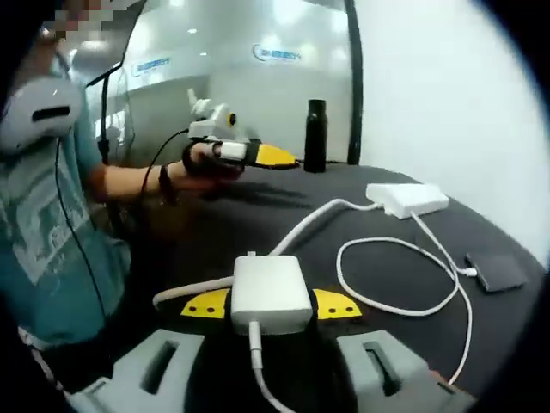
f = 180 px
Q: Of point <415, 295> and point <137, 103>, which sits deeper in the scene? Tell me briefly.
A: point <137, 103>
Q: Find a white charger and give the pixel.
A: <271, 292>
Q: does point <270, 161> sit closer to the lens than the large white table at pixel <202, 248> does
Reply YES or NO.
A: I can't tell, because I don't see any large white table.
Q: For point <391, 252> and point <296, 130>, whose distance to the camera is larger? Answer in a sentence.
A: I think point <296, 130>.
